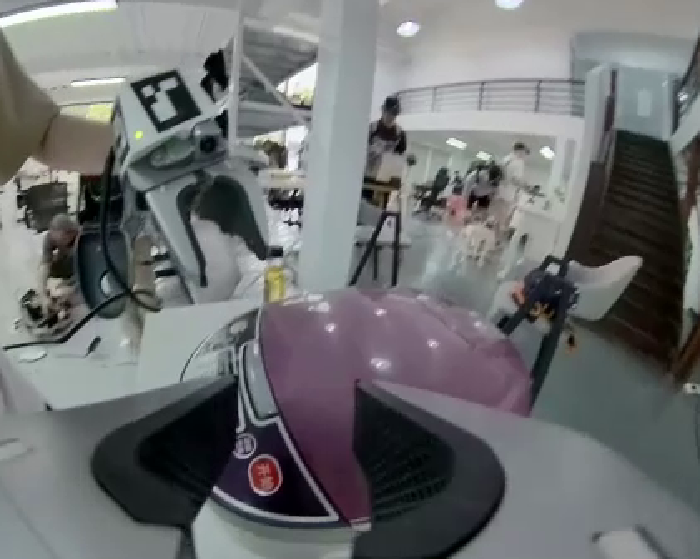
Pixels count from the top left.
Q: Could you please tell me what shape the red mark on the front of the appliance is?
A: It is a rounded shape, close to an oval.
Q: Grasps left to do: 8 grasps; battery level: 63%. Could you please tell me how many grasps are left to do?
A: There are 8 grasps left to do.
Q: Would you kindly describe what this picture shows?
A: A gripper is positioned at a shiny domed appliance in a busy indoor workspace, with another gripper-like device held nearby, several people in the background and a staircase on the right.
Q: How far are the small red button at (265, 471) and pixel (291, 183) from each other? Round it.
A: 1.5 m
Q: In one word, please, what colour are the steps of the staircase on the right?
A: Brown
